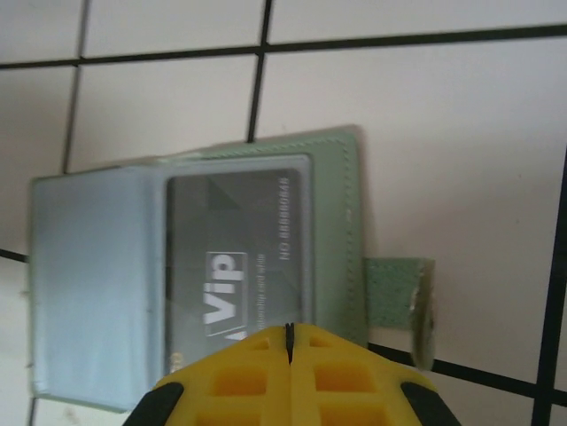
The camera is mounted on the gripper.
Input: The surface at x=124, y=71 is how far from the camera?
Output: About 15.7 cm.
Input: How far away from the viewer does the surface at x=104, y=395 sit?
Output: About 14.5 cm.
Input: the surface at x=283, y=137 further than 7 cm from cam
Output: Yes.
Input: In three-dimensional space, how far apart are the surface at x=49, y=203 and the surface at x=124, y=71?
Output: About 7.4 cm.
